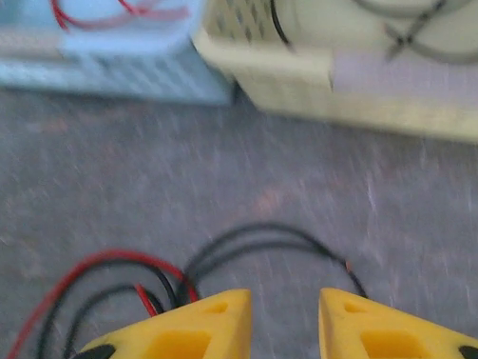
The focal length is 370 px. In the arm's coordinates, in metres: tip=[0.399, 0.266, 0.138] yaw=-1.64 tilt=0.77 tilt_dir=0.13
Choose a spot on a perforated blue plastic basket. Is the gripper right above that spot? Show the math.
Perforated blue plastic basket: at (58, 52)
Spot straight below the gripper: (327, 291)
Offset right in the picture ≈ -0.113 m
Offset up in the picture ≈ 0.106 m
Picture right, in the arm's axes = (cos(yaw), sin(yaw)) = (cos(-1.64), sin(-1.64)) = (-0.069, -0.998)
Picture up, in the arm's axes = (-sin(yaw), cos(yaw)) = (0.998, -0.069)
Move = offset right * picture right + offset up * picture up = -0.113 * (-0.069, -0.998) + 0.106 * (0.998, -0.069) = (0.114, 0.105) m
Target = tip + move = (0.399, 0.266) + (0.114, 0.105) = (0.513, 0.371) m
Length of the move = sqrt(0.114^2 + 0.105^2) = 0.155 m
Lined up (within 0.02 m)? 0.155 >= 0.02, so no
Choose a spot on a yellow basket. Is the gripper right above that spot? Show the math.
Yellow basket: at (239, 0)
Spot straight below the gripper: (327, 291)
Offset right in the picture ≈ -0.035 m
Offset up in the picture ≈ 0.145 m
Picture right, in the arm's axes = (cos(yaw), sin(yaw)) = (cos(-1.64), sin(-1.64)) = (-0.069, -0.998)
Picture up, in the arm's axes = (-sin(yaw), cos(yaw)) = (0.998, -0.069)
Move = offset right * picture right + offset up * picture up = -0.035 * (-0.069, -0.998) + 0.145 * (0.998, -0.069) = (0.147, 0.025) m
Target = tip + move = (0.399, 0.266) + (0.147, 0.025) = (0.546, 0.291) m
Length of the move = sqrt(0.147^2 + 0.025^2) = 0.149 m
Lined up (within 0.02 m)? 0.149 >= 0.02, so no
